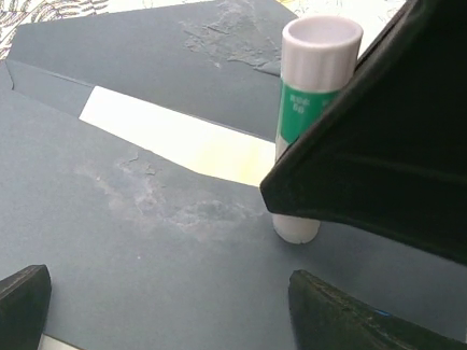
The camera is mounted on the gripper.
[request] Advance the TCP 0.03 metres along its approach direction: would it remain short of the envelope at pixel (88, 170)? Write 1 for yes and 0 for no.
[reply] 1
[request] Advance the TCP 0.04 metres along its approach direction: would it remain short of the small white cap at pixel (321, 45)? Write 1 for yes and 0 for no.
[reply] 0
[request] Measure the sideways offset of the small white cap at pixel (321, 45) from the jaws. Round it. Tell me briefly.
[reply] It comes to 0.04 metres to the right.
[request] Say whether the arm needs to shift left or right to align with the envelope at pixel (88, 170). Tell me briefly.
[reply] Left for the envelope at pixel (88, 170).
